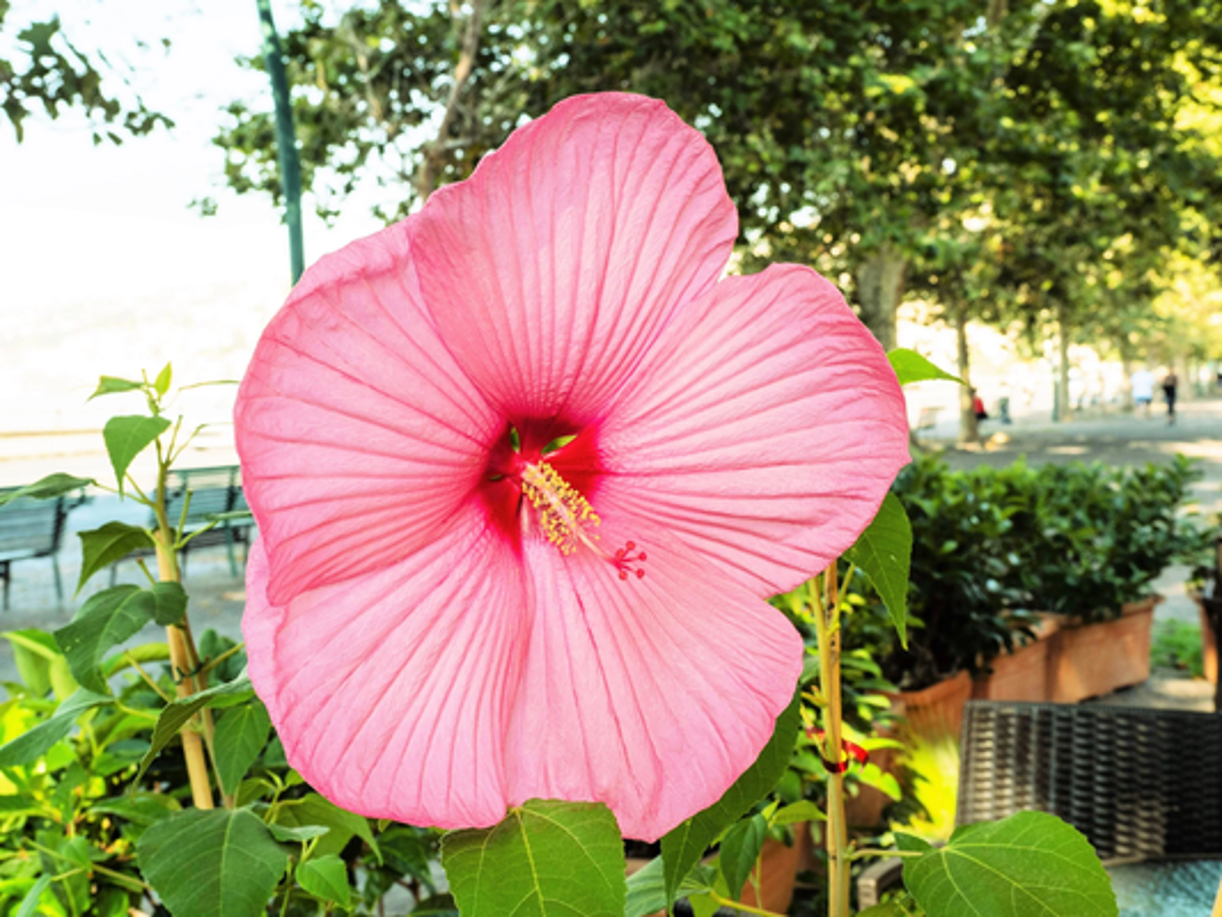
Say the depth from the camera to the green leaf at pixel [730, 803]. About 21.3 inches
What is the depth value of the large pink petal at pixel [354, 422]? About 17.3 inches
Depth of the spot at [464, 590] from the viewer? About 18.5 inches
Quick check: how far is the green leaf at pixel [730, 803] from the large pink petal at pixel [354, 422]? About 7.8 inches
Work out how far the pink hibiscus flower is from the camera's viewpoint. About 19.7 inches
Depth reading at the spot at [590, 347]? About 19.0 inches
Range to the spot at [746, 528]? About 19.0 inches
